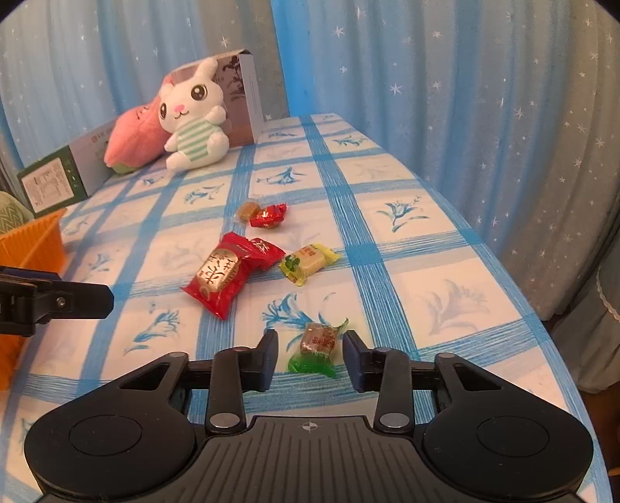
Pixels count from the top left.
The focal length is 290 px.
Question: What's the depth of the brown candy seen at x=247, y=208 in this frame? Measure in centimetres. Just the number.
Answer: 30.7

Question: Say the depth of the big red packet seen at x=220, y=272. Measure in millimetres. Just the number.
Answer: 211

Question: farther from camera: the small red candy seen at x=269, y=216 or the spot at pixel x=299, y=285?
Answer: small red candy seen at x=269, y=216

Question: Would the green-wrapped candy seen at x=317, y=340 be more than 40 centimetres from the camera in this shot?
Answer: no

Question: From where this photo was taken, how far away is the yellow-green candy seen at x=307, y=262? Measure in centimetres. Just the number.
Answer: 23.2

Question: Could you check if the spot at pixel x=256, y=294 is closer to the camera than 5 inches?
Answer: no

